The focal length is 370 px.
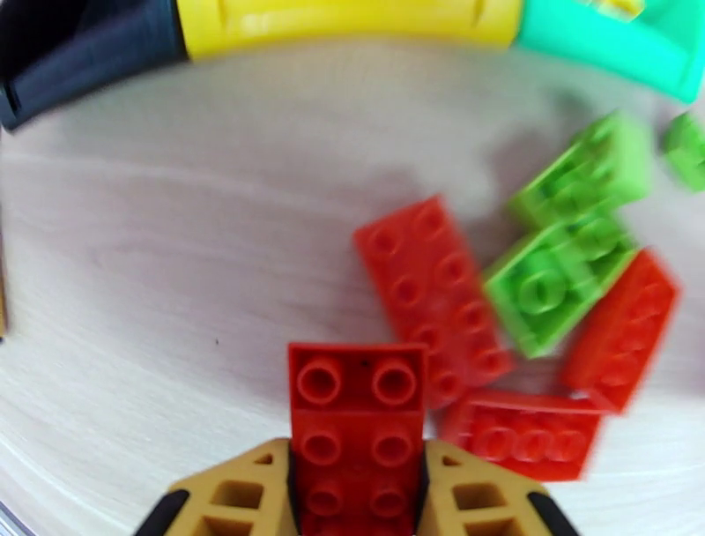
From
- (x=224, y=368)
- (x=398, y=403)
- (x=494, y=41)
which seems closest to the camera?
(x=398, y=403)

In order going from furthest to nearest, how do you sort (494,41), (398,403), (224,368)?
1. (224,368)
2. (494,41)
3. (398,403)

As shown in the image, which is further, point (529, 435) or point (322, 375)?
point (529, 435)

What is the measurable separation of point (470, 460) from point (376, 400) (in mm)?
28

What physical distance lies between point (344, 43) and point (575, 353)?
0.16 meters

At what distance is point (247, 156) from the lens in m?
0.13

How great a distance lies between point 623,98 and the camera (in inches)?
5.39

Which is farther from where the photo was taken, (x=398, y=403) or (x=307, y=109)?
(x=307, y=109)

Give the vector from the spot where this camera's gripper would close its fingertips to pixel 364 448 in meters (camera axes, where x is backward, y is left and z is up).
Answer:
(0.014, 0.001, 0.010)

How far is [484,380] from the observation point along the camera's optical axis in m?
0.11

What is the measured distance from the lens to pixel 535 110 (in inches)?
5.35

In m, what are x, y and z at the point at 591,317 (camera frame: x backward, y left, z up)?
(-0.124, -0.094, -0.017)

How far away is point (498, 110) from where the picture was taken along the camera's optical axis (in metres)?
0.14

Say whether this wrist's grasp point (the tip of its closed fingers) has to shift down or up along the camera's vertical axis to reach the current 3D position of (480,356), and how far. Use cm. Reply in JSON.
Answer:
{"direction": "up", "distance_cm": 2.3}

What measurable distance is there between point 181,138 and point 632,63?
199 millimetres

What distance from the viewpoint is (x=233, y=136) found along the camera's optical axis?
134mm

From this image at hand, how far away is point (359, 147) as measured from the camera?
0.442 feet

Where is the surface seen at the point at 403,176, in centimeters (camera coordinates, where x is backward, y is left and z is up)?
(-13.5, -1.7, 3.6)

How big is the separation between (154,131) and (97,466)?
0.17m

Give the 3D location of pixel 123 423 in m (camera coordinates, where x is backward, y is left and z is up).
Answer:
(-0.131, 0.105, -0.067)

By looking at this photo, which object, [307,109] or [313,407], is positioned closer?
[313,407]

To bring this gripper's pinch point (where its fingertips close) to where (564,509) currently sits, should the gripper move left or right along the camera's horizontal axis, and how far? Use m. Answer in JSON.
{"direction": "right", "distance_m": 0.039}

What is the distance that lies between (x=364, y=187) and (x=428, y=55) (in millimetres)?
68

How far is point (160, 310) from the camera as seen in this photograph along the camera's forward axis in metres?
0.13

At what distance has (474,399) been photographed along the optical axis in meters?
0.11

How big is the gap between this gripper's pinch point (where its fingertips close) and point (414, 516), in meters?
0.02

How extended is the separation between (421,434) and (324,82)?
130 millimetres
